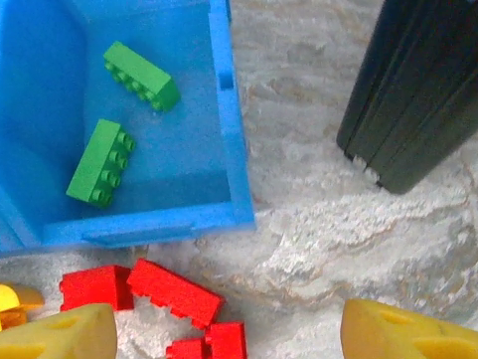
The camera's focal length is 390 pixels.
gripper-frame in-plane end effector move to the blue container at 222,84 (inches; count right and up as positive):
(-0.1, +1.0)
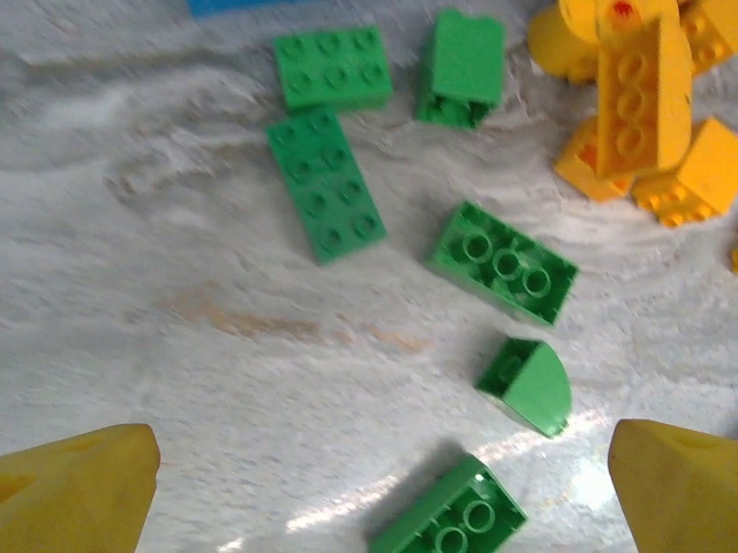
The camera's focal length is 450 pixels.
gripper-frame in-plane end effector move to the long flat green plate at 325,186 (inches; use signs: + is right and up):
(-0.9, +0.9)
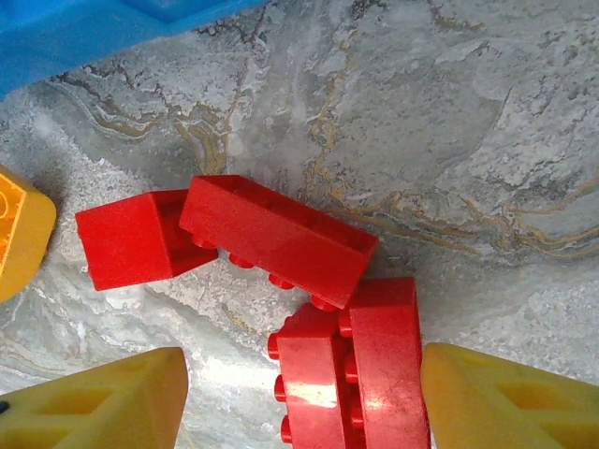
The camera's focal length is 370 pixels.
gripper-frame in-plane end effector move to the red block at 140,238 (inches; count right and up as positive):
(-2.3, +0.4)
